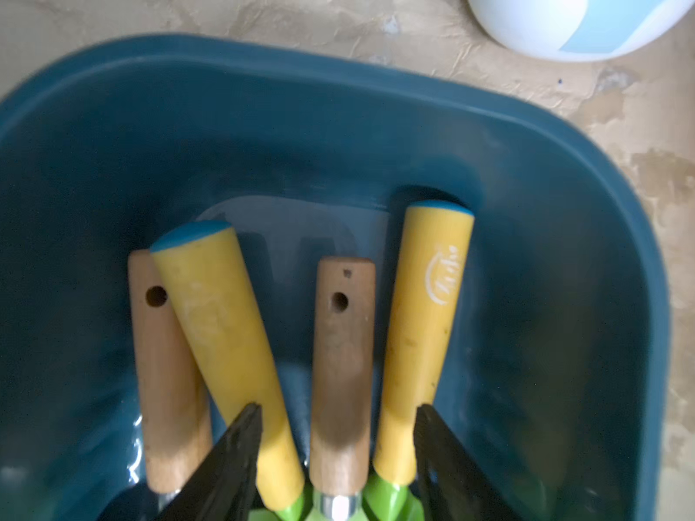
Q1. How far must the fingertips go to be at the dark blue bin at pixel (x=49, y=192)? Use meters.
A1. Approximately 0.098 m.

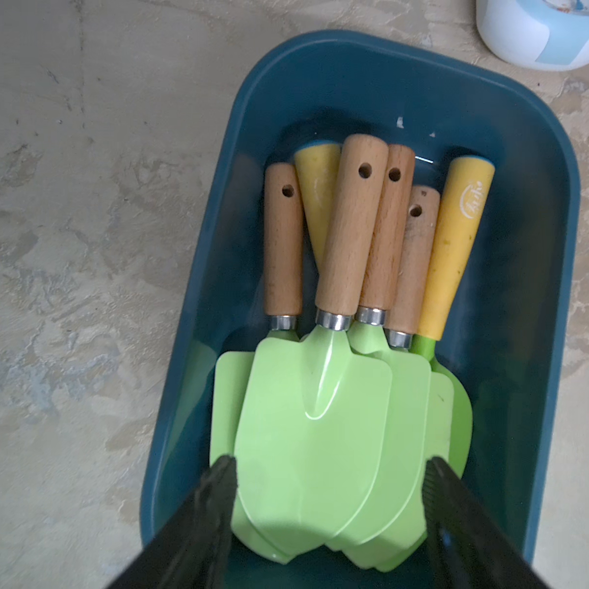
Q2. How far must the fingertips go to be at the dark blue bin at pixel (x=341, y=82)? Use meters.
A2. Approximately 0.165 m.

